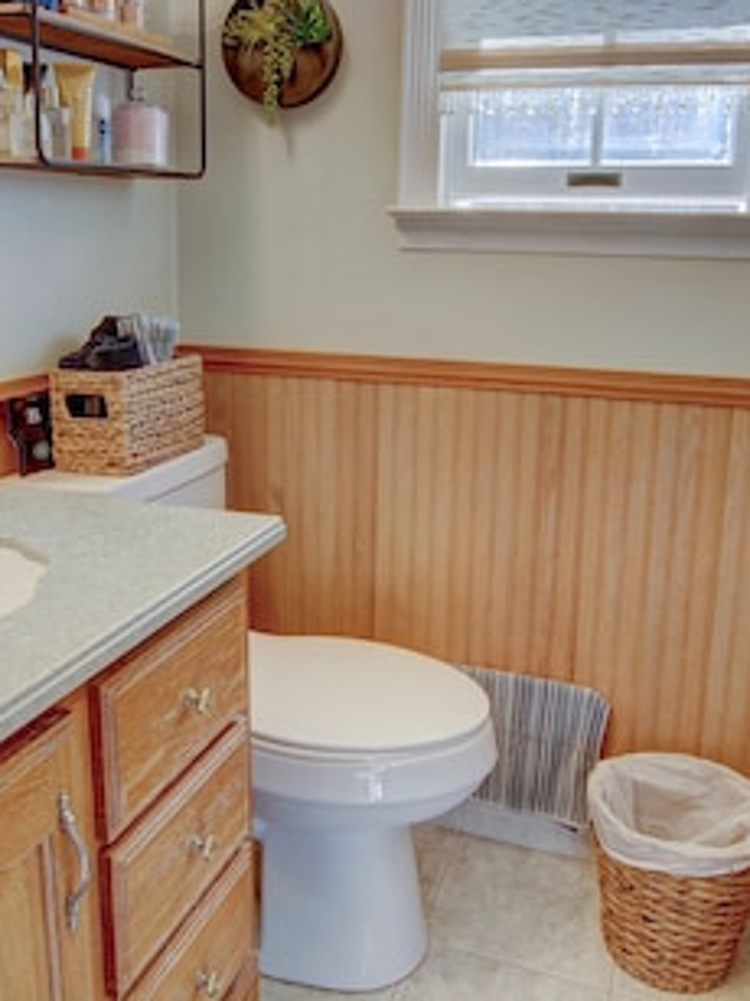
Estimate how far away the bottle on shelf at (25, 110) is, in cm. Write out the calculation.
Endpoints: (24, 62), (24, 158)
Physical size ≈ 14.6 cm
Size in the image = 158 - 62 = 96 px
Focal length ≈ 920 px
Distance = focal length * physical size / size in the image = 920 * 14.6 / 96 = 139.9 cm
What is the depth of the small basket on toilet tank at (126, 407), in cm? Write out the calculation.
Endpoints: (49, 412), (206, 412)
Physical size ≈ 26.0 cm
Size in the image = 206 - 49 = 157 px
Distance = focal length * physical size / size in the image = 920 * 26.0 / 157 = 152.4 cm
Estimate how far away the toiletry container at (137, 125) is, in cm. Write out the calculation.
Endpoints: (138, 91), (138, 168)
Physical size ≈ 13.4 cm
Size in the image = 168 - 91 = 77 px
Distance = focal length * physical size / size in the image = 920 * 13.4 / 77 = 160.1 cm
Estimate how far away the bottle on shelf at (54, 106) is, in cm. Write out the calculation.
Endpoints: (50, 63), (54, 160)
Physical size ≈ 15.5 cm
Size in the image = sqrt((54 - 50)^2 + (160 - 63)^2) = 97 px
Distance = focal length * physical size / size in the image = 920 * 15.5 / 97 = 147.0 cm
